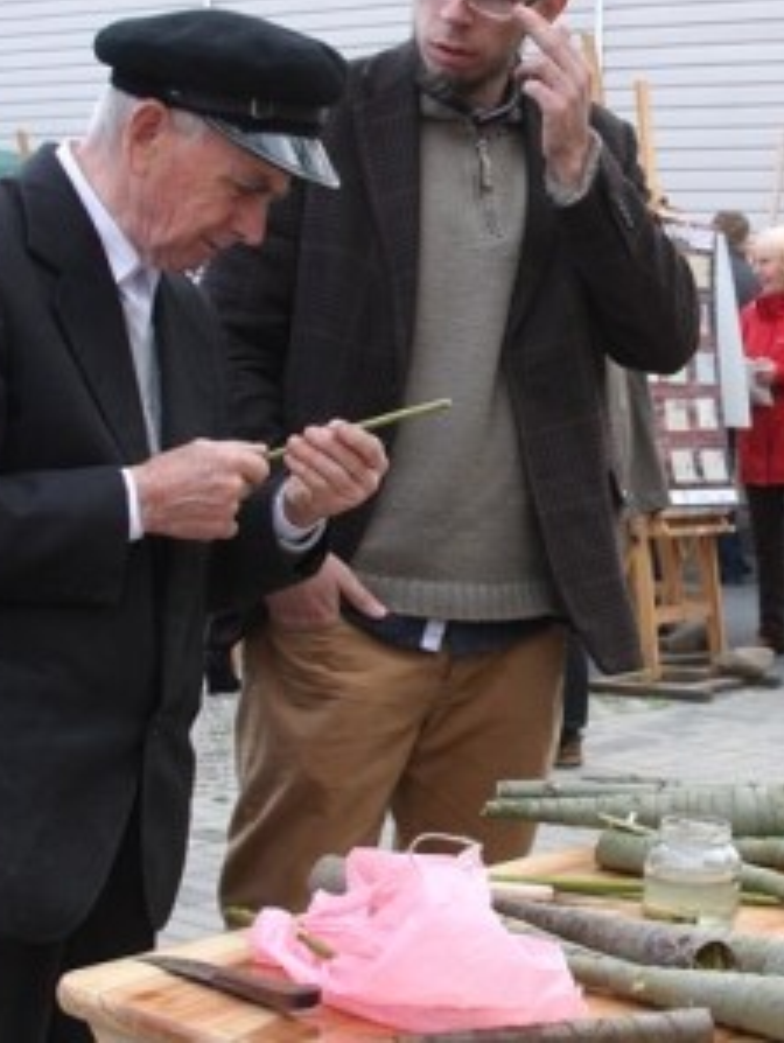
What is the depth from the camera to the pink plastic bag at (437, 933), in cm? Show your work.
Edges: (258, 963), (540, 937)
True span across the view ≈ 26.7 cm
Apparent span = sqrt((540 - 258)^2 + (963 - 937)^2) = 283 px
Focal length ≈ 2170 px
Distance = focal length * true span / apparent span = 2170 * 26.7 / 283 = 204.7 cm
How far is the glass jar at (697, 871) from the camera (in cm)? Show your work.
Edges: (691, 818), (691, 924)
True span across the view ≈ 11.9 cm
Apparent span = 924 - 818 = 106 px
Distance = focal length * true span / apparent span = 2170 * 11.9 / 106 = 243.6 cm
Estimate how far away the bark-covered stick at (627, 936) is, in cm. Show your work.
Edges: (499, 913), (733, 957)
True span across the view ≈ 25.3 cm
Apparent span = sqrt((733 - 499)^2 + (957 - 913)^2) = 238 px
Distance = focal length * true span / apparent span = 2170 * 25.3 / 238 = 230.7 cm
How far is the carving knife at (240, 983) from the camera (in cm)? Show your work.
Edges: (141, 955), (317, 1004)
True span across the view ≈ 18.2 cm
Apparent span = sqrt((317 - 141)^2 + (1004 - 955)^2) = 183 px
Distance = focal length * true span / apparent span = 2170 * 18.2 / 183 = 215.8 cm
